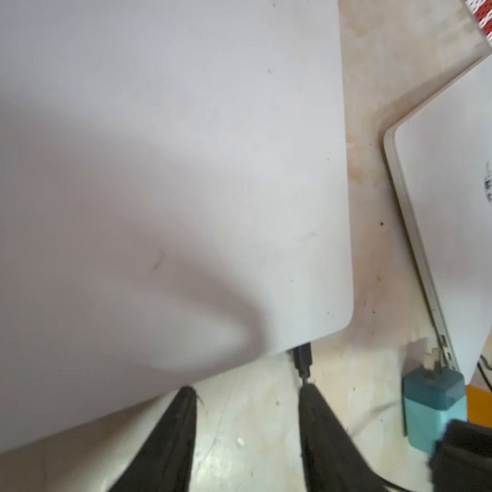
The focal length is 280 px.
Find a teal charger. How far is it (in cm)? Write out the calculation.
Pixel: (433, 388)
Opposite edges: (404, 411), (467, 406)
Size in pixels = √((467 - 404)² + (411 - 406)²) = 63 px
Real size ≈ 4.3 cm
Depth = focal length × real size / size in pixels = 280 × 4.3 / 63 = 19.1 cm
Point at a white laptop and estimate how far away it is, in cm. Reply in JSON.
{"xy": [452, 146], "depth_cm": 22.6}
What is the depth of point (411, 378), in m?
0.20
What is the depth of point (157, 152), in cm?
8.8
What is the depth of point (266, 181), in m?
0.11
